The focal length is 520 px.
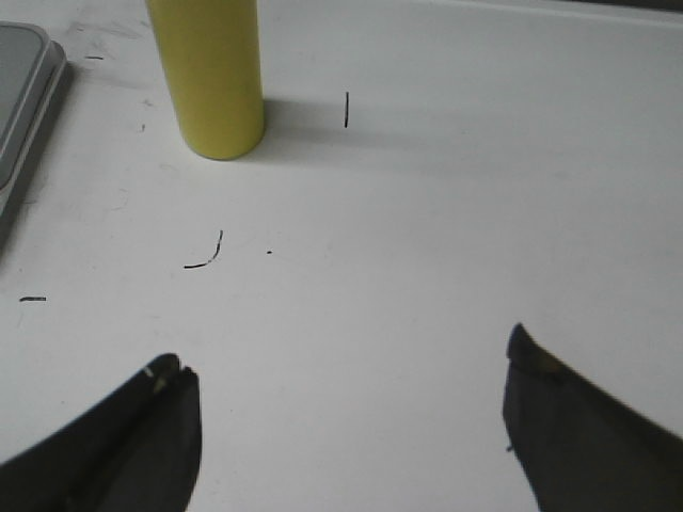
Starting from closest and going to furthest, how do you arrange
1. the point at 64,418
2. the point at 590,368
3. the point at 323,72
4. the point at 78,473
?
1. the point at 78,473
2. the point at 64,418
3. the point at 590,368
4. the point at 323,72

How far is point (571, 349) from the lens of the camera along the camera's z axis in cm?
34.3

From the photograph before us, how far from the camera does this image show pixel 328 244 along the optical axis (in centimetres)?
36.6

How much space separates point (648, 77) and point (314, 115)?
1.016 feet

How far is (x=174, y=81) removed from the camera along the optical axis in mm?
331

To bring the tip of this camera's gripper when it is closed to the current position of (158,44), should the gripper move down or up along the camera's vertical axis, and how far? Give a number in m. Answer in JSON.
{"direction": "up", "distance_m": 0.150}

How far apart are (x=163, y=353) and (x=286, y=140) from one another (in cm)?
18.4

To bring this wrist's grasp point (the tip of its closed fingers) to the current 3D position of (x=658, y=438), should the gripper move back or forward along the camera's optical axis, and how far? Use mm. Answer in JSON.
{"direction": "back", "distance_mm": 41}

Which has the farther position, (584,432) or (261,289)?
(261,289)

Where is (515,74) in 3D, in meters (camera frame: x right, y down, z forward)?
(0.157, -0.150, 0.468)

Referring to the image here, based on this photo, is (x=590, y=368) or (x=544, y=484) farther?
(x=590, y=368)

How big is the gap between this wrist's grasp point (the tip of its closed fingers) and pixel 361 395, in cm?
20.9

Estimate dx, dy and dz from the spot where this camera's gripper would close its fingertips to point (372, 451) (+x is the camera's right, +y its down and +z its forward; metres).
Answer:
(0.017, 0.087, 0.185)

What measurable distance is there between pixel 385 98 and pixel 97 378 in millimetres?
299

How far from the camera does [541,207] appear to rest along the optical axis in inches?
15.66

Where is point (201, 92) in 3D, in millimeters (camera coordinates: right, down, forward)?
(-86, -95, 332)

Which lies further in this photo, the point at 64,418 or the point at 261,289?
the point at 261,289

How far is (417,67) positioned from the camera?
461 millimetres

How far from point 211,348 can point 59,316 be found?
0.313ft

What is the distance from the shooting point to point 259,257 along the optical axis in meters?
0.357

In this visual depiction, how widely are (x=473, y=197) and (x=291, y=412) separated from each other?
205 mm

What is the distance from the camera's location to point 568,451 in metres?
0.087

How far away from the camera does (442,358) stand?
1.090 ft

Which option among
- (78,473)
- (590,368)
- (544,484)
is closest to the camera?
(78,473)

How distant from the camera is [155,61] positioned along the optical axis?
0.437m

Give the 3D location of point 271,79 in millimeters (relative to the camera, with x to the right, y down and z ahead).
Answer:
(-55, -137, 439)

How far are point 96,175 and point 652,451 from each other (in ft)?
1.250
